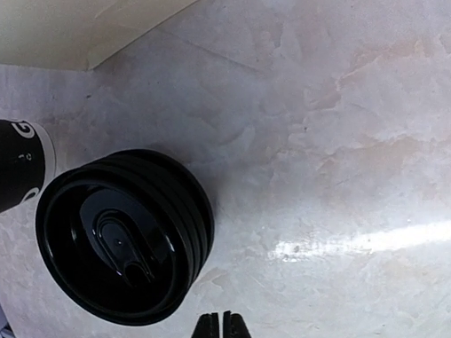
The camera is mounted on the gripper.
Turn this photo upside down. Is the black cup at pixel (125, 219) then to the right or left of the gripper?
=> right
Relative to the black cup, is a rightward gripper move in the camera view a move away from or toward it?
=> away from
